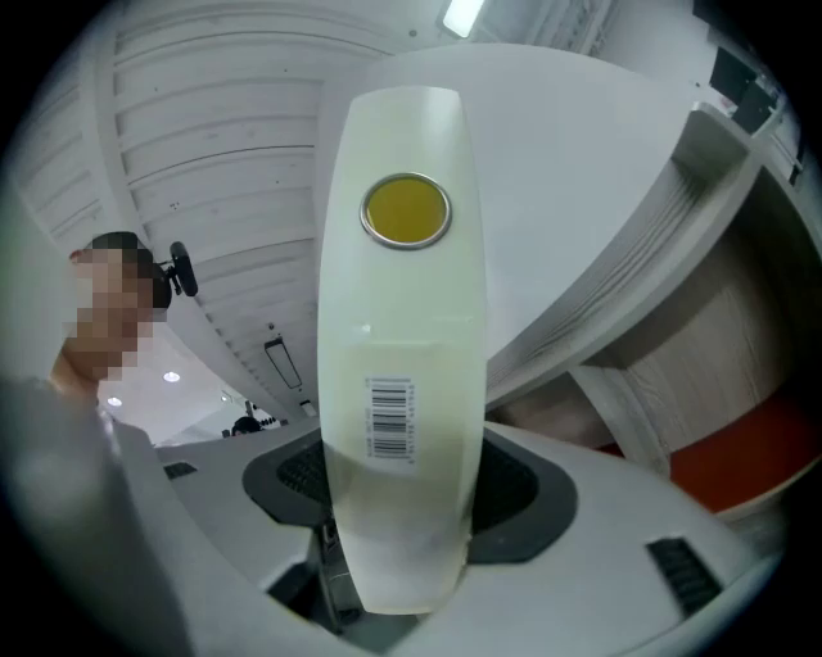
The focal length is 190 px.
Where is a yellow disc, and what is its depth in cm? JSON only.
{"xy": [406, 211], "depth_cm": 8.2}
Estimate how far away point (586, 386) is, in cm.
13.0
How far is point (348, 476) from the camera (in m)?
0.08
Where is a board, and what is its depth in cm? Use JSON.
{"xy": [405, 321], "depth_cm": 8.2}
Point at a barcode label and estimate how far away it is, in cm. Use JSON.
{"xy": [392, 417], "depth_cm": 7.9}
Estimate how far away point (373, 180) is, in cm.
8.4
